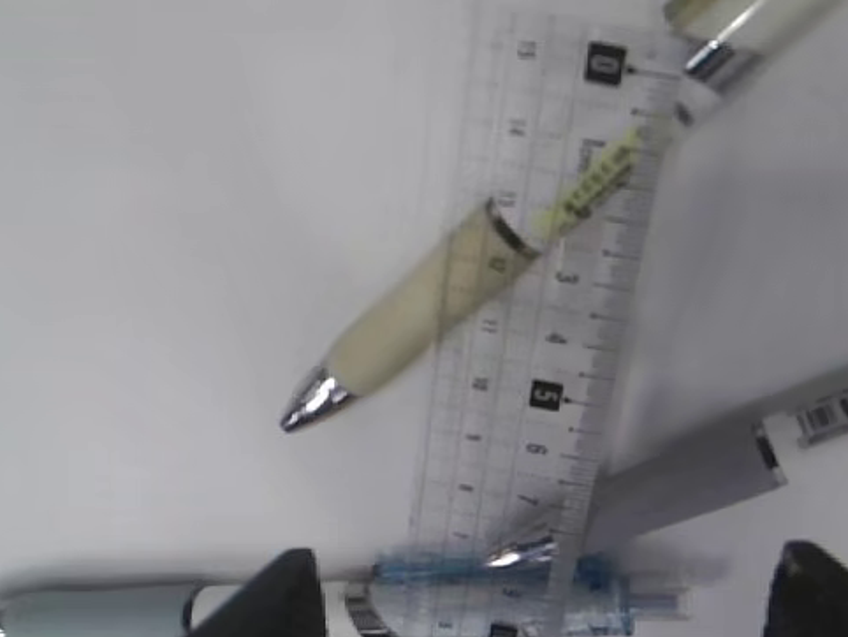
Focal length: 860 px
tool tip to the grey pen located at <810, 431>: 2 in.
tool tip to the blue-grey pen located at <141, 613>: 4 in.
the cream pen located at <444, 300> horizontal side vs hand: Left.
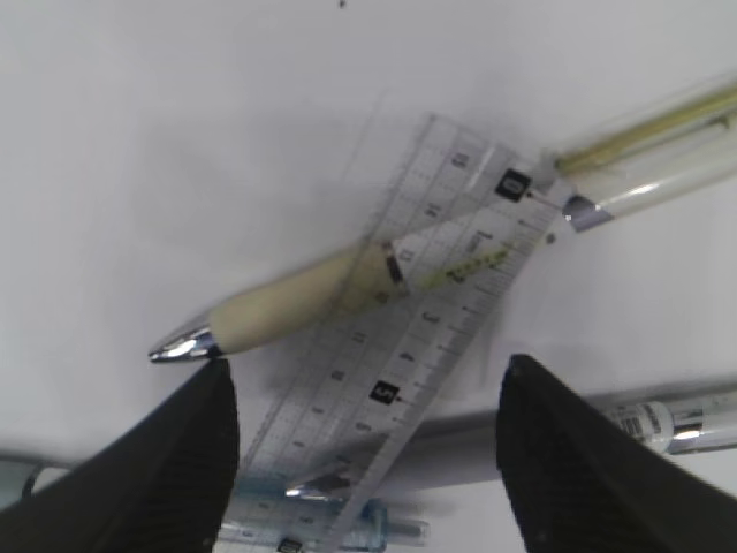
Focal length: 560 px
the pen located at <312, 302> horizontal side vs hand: Left.
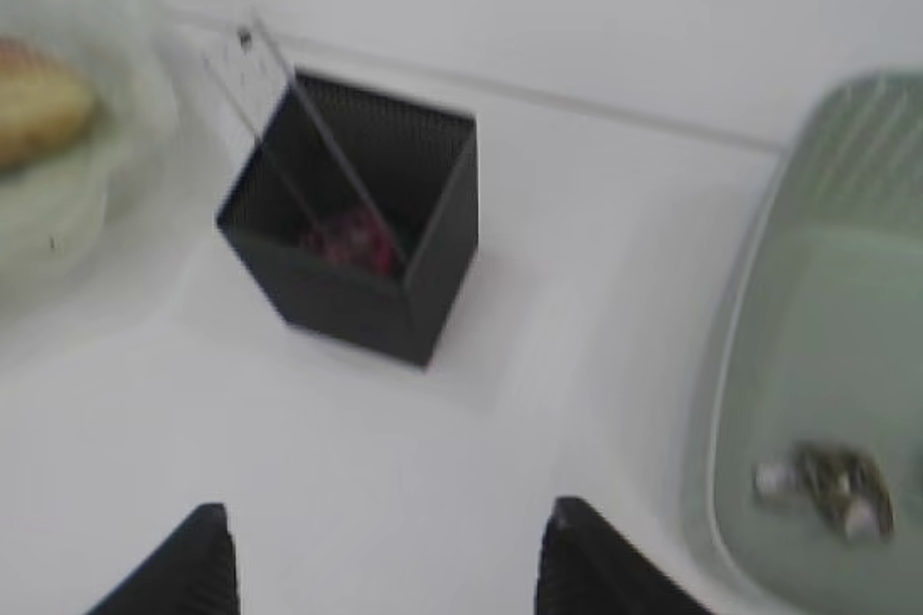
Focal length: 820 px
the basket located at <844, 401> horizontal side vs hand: Right.
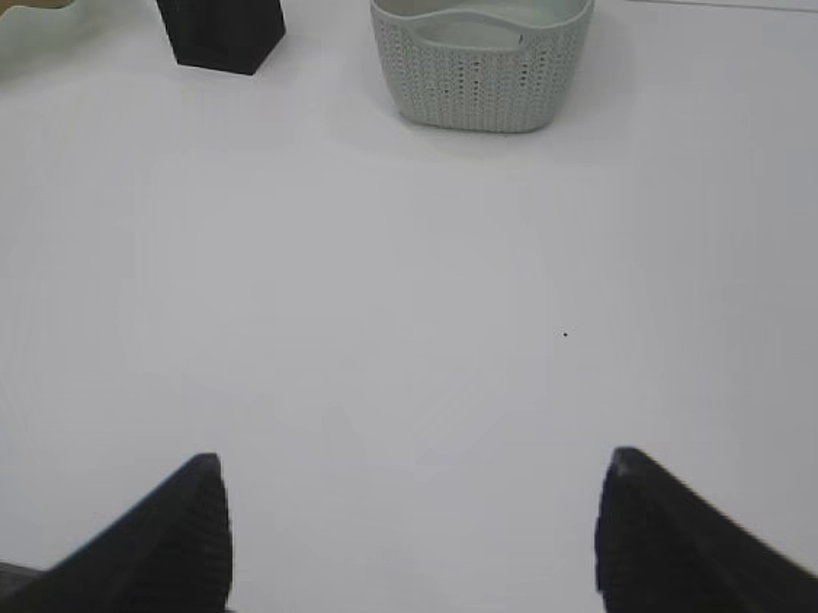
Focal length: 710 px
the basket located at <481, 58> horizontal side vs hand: Right.
